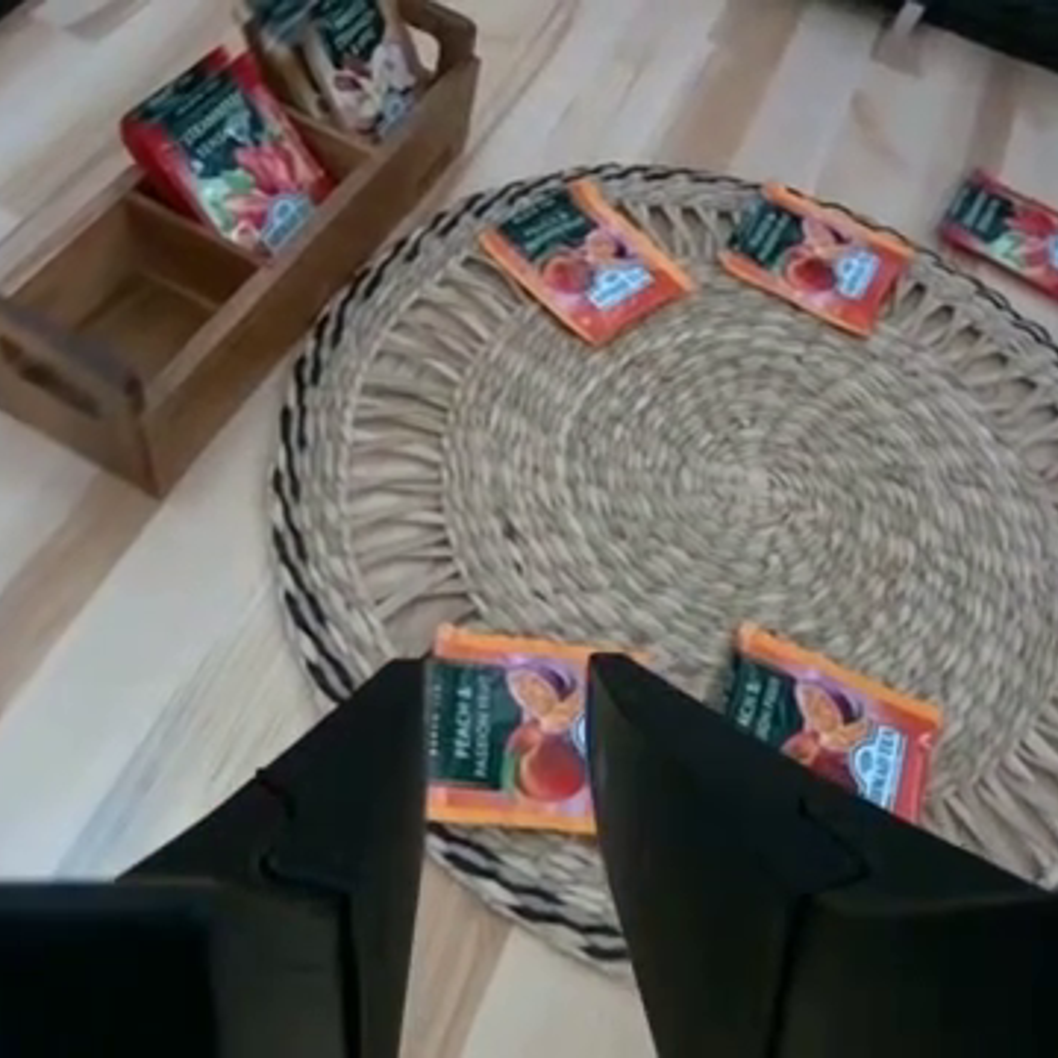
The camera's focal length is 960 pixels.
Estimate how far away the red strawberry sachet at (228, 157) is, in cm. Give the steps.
Physical span ≈ 7.0 cm
Edge pixels: (175, 81), (287, 240)
Span in pixels = sqrt((287 - 175)^2 + (240 - 81)^2) = 194 px
Distance = focal length * physical span / span in pixels = 960 * 7.0 / 194 = 34.6 cm
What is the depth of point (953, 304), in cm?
44.3
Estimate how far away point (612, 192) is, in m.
0.451
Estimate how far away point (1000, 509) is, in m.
0.389
